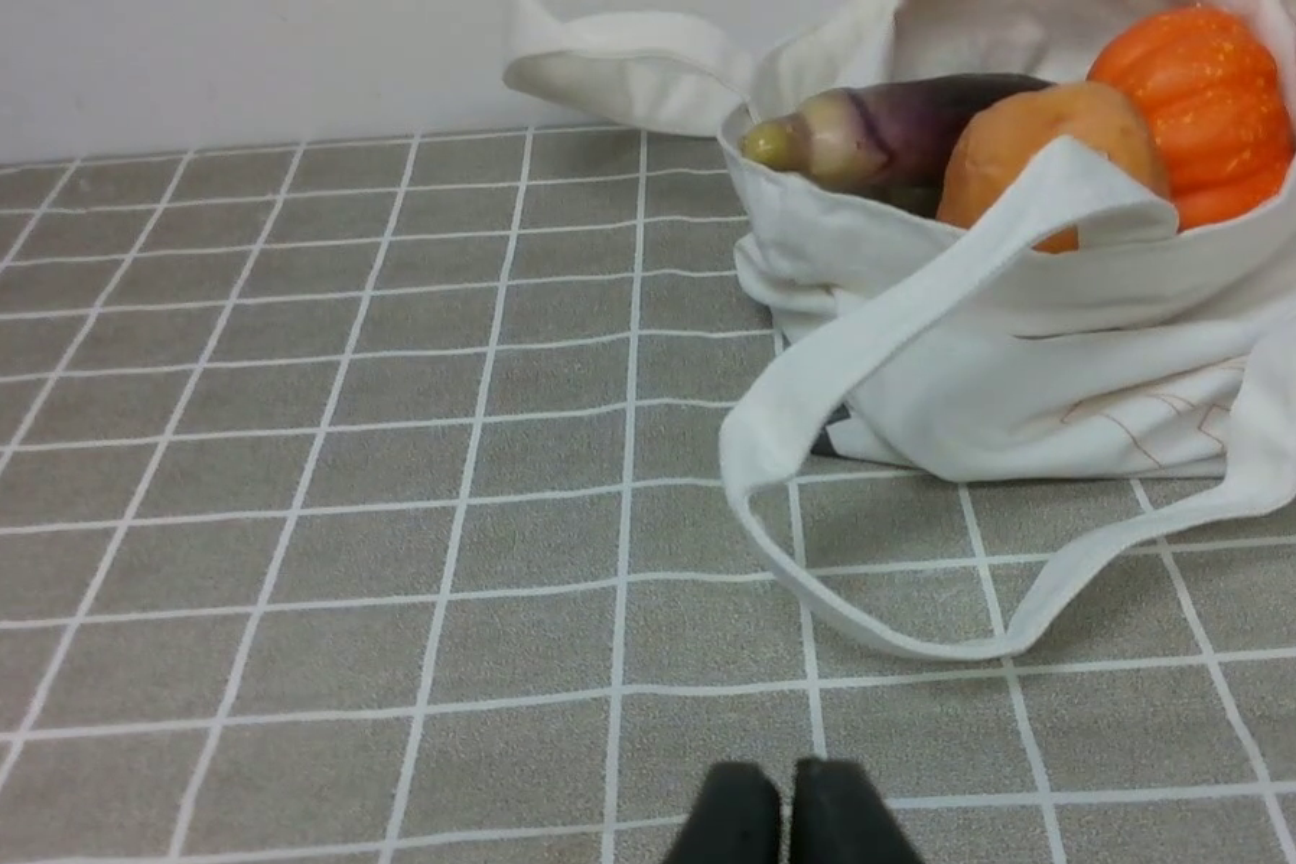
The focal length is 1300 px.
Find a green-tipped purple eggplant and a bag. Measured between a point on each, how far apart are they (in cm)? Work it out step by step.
Green-tipped purple eggplant: pixel (862, 139), depth ≈ 37.6 cm
Bag: pixel (1150, 355), depth ≈ 33.8 cm
Gap across the image ≈ 9.9 cm
Depth gap = 37.6 − 33.8 = 3.8 cm
Distance = √(gap across the image² + depth gap²) = √(9.9² + 3.8²) = 10.6 cm
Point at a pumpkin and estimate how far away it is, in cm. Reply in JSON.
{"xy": [1189, 62], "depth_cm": 36.9}
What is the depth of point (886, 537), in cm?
33.9
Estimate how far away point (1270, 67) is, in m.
0.364
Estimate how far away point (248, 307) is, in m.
0.432
